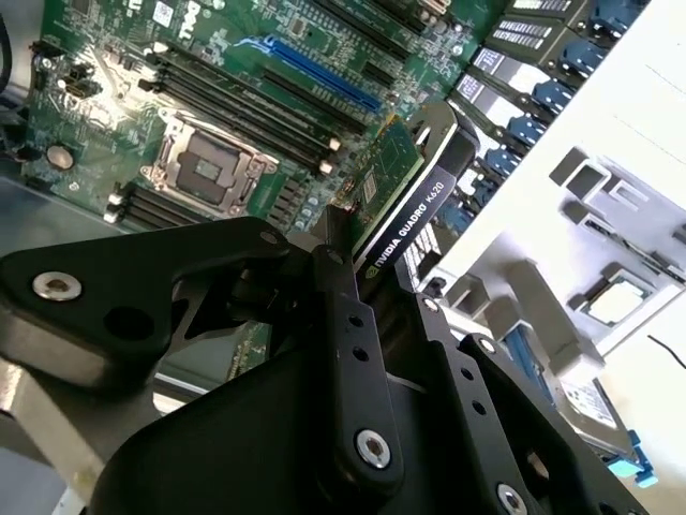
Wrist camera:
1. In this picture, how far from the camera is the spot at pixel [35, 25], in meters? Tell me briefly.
From the viewpoint of this photo, the spot at pixel [35, 25] is 0.311 m away.
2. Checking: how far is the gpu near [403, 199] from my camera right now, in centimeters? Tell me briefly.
In this image, the depth of the gpu near [403, 199] is roughly 12.0 cm.
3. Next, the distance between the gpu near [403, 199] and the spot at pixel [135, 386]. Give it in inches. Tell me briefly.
The 3D distance between the gpu near [403, 199] and the spot at pixel [135, 386] comes to 3.2 in.
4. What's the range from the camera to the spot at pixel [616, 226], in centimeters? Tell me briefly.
The distance between the lens and the spot at pixel [616, 226] is 40.2 cm.
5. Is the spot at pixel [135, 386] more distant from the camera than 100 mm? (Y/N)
N.
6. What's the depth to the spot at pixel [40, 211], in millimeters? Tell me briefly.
The depth of the spot at pixel [40, 211] is 356 mm.
